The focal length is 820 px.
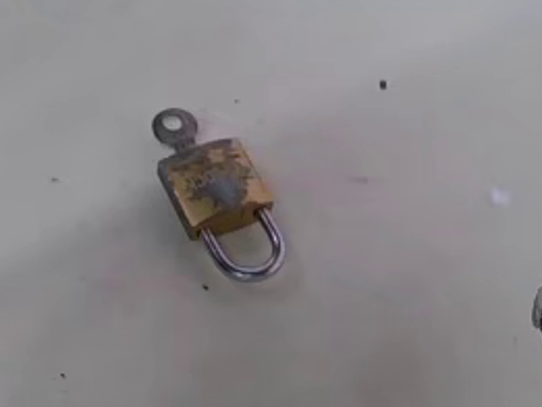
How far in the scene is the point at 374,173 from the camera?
233mm

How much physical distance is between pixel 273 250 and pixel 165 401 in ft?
0.166

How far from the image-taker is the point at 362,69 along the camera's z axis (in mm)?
257

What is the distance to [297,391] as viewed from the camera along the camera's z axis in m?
0.187

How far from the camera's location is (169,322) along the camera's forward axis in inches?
7.76

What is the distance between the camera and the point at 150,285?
0.669 ft

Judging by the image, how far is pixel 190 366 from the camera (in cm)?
19.0

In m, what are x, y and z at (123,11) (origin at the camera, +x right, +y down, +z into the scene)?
(-0.047, -0.061, 0.262)

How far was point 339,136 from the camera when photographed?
24.0 centimetres

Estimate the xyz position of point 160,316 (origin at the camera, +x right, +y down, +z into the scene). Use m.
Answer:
(-0.027, 0.028, 0.198)

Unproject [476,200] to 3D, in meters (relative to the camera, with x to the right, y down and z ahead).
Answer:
(0.055, 0.000, 0.230)

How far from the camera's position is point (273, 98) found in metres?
0.246

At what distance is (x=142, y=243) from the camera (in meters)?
0.212
